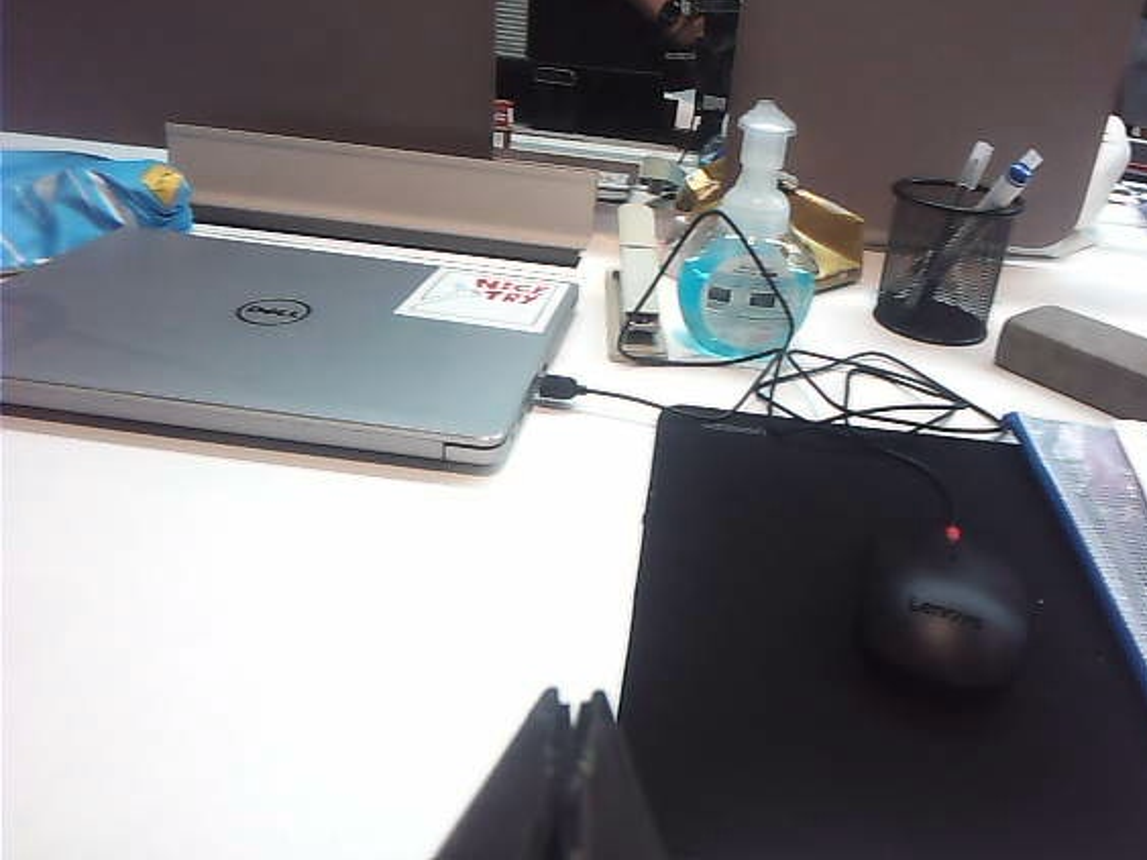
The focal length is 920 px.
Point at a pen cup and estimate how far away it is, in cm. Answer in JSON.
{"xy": [948, 261], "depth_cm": 65.8}
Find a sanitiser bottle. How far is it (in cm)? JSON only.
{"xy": [748, 282], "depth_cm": 58.0}
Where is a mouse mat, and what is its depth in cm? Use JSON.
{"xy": [877, 679], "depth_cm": 34.5}
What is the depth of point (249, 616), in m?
0.35
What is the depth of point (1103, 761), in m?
0.32
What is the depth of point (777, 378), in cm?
58.0
